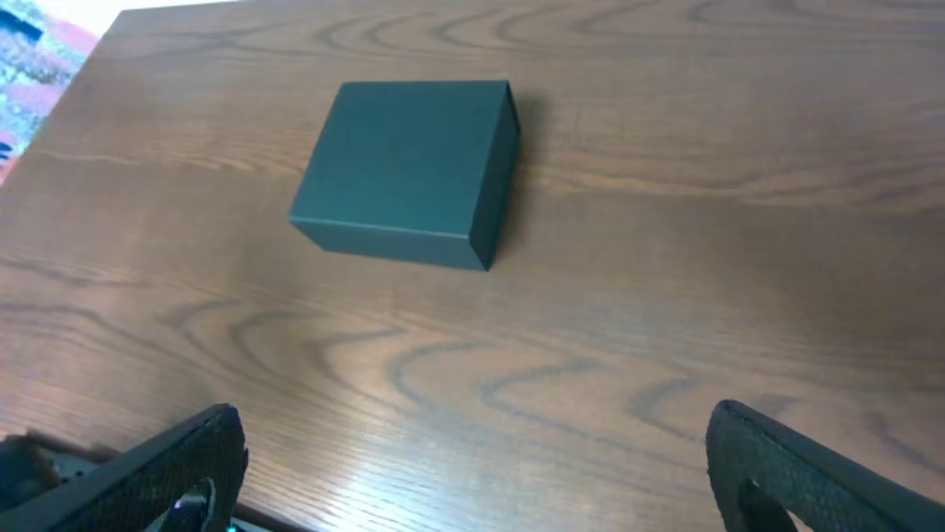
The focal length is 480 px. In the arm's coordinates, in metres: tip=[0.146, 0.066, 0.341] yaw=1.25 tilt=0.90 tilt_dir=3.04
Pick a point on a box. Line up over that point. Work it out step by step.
Box: at (402, 194)
Going straight down, the gripper lands at: (581, 480)
Error right in the image ≈ -0.143 m
Error up in the image ≈ 0.253 m
Image right, in the arm's axes = (cos(yaw), sin(yaw)) = (cos(1.25), sin(1.25)) = (0.315, 0.949)
Image up, in the arm's axes = (-sin(yaw), cos(yaw)) = (-0.949, 0.315)
Move = error right × image right + error up × image up = -0.143 × (0.315, 0.949) + 0.253 × (-0.949, 0.315) = (-0.285, -0.056) m
Target = tip + move = (0.146, 0.066) + (-0.285, -0.056) = (-0.139, 0.010) m
Length of the move = √((-0.285)² + (-0.056)²) = 0.290 m
Already lined up (within 0.02 m)? 0.290 ≥ 0.02, so no
